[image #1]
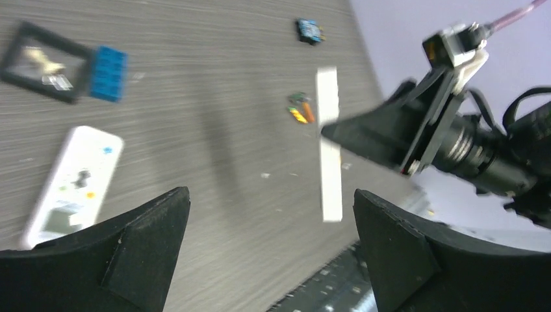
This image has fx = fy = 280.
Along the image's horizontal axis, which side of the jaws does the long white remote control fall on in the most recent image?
left

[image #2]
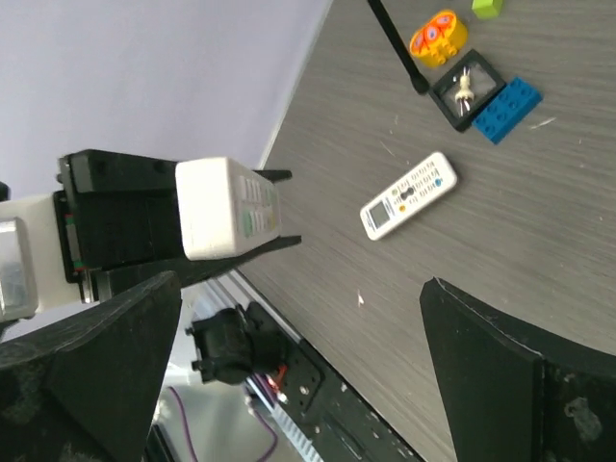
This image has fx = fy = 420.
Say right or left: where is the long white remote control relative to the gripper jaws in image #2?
right

